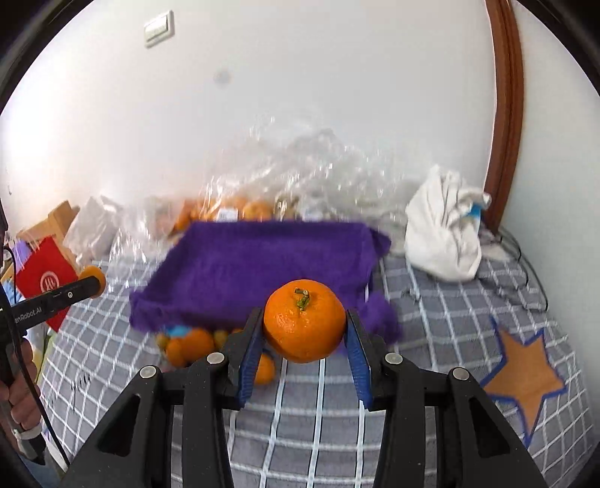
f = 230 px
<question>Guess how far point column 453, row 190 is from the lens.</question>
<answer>0.307 m</answer>
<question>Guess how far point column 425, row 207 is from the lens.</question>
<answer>0.323 m</answer>
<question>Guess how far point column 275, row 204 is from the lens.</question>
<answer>0.465 m</answer>
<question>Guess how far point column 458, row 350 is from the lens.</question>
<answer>0.216 m</answer>
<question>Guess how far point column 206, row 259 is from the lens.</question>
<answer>0.387 m</answer>
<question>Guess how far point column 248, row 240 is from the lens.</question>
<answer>0.414 m</answer>
